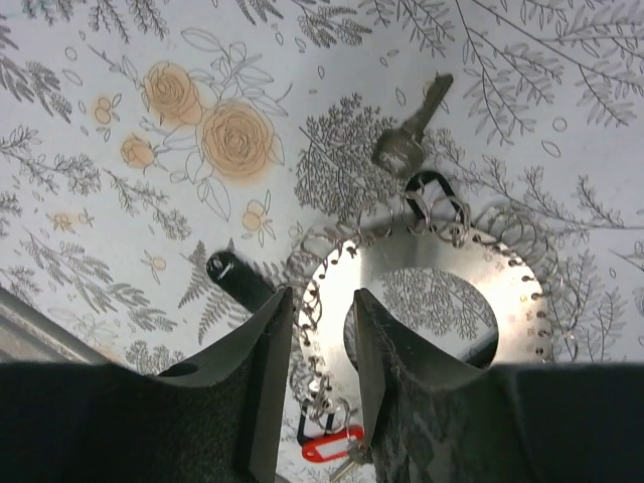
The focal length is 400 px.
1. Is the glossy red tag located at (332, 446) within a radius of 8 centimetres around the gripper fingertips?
no
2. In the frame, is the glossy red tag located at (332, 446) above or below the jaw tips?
below
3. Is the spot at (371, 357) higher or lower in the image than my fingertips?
lower
